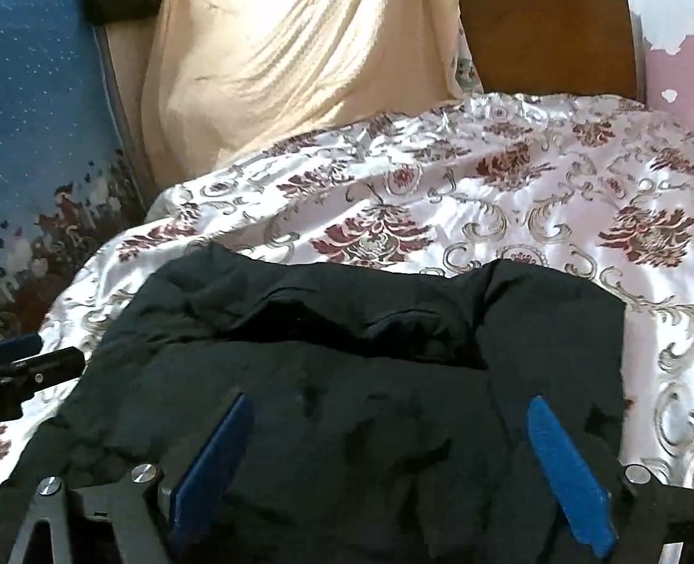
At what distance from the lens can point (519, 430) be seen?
19.5 centimetres

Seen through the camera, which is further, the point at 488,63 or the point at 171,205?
the point at 488,63

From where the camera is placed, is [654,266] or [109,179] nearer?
[654,266]

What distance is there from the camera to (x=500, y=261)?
0.32 metres

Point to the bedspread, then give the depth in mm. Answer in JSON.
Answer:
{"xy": [659, 272], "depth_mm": 311}

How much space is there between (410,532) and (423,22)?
1.38 metres

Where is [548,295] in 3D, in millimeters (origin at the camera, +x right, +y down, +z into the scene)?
(165, 10, 277)

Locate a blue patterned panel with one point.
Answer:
[1,83]

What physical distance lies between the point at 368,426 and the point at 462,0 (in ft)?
4.78

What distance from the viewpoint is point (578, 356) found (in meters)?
0.23

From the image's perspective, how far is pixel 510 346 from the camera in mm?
245

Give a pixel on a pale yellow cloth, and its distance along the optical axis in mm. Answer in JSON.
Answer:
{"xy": [294, 22], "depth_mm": 963}

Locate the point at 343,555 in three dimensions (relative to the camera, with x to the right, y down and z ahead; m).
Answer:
(-0.006, 0.144, 0.161)

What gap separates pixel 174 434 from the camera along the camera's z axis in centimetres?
21.3

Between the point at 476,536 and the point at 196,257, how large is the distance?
0.39m

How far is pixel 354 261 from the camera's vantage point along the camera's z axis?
1.516ft

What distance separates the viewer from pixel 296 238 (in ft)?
1.71

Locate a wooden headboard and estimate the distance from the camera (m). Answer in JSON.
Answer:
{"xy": [548, 39], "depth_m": 1.033}

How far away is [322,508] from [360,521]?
20 millimetres

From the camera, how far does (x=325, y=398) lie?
0.700 feet

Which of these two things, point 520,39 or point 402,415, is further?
point 520,39
